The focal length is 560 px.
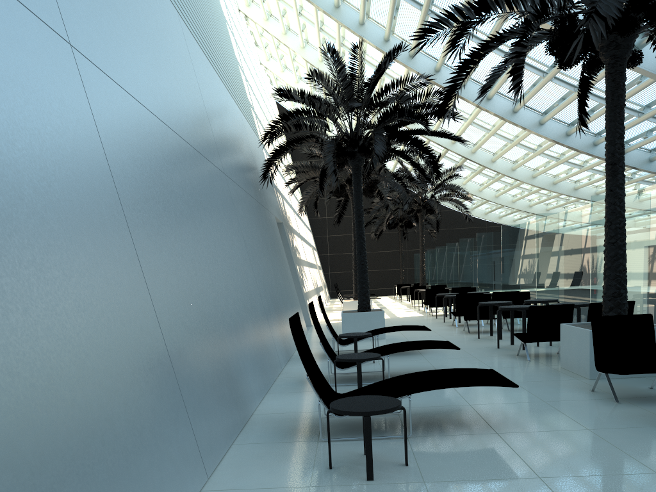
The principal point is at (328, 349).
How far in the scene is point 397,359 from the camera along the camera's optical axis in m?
9.77

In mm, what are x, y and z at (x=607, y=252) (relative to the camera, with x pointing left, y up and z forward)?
(-3777, 1313, 7545)

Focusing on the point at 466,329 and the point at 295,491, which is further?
the point at 466,329

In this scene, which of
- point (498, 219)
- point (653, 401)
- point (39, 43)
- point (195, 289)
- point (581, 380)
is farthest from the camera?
point (498, 219)

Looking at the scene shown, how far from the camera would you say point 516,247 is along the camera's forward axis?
50.4ft

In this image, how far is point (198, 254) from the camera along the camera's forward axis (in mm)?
5858

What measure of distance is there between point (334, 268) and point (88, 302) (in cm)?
3505

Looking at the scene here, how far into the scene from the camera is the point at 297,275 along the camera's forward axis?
17227 mm

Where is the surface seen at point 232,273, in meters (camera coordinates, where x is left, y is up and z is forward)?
(1.26, 1.00, 7.33)

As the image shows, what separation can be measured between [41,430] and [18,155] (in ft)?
4.69

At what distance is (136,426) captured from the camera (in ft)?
10.9

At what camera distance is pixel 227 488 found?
4.10m

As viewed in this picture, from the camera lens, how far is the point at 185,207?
585cm

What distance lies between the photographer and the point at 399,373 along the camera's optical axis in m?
8.45

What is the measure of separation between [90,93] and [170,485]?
2.84 metres

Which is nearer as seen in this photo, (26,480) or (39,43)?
(26,480)

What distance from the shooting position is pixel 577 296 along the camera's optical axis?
38.3 ft

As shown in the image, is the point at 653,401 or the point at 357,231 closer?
the point at 653,401

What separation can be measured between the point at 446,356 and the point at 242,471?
241 inches

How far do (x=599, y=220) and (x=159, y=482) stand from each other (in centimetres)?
904

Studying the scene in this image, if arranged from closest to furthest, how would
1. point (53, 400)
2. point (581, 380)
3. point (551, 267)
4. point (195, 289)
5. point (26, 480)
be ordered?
point (26, 480) → point (53, 400) → point (195, 289) → point (581, 380) → point (551, 267)

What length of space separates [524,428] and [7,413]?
14.2 ft

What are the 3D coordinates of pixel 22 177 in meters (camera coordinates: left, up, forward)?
(1.53, 0.86, 2.80)
